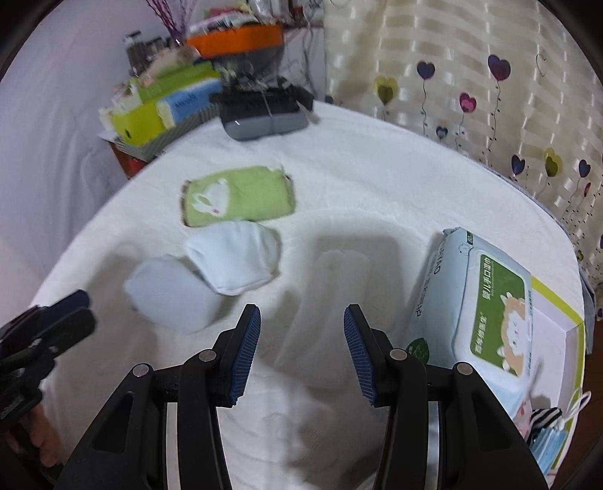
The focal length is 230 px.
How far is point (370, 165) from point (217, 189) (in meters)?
0.191

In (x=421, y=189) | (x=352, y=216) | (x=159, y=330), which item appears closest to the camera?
(x=159, y=330)

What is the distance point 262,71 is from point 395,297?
2.363 ft

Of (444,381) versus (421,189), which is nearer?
(444,381)

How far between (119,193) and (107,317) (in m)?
0.219

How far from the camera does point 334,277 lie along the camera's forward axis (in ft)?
0.625

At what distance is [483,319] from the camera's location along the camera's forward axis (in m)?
0.095

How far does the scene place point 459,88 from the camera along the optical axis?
0.319 metres

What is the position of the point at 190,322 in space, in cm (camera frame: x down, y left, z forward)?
(4.7, 7.4, 14.0)

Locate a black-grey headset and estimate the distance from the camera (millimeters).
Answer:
[260,113], 297 millimeters

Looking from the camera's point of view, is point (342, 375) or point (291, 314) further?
point (291, 314)

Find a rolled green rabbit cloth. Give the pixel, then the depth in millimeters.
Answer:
(237, 196), 213 millimeters

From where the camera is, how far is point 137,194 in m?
0.275

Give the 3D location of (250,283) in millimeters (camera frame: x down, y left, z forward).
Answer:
(22, 35, 159)

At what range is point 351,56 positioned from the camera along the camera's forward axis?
1.148ft

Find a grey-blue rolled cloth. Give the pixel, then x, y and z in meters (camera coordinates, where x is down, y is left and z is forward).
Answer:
(170, 292), at (0.028, 0.090, 0.141)

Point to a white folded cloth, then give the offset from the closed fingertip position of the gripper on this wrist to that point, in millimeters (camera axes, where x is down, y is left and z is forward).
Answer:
(237, 256), offset (-33, 44, 28)

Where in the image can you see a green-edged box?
[558,317]

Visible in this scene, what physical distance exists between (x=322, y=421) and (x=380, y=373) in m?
0.093

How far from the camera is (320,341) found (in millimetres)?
161

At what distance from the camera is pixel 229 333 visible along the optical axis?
0.093 meters

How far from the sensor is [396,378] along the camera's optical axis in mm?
67
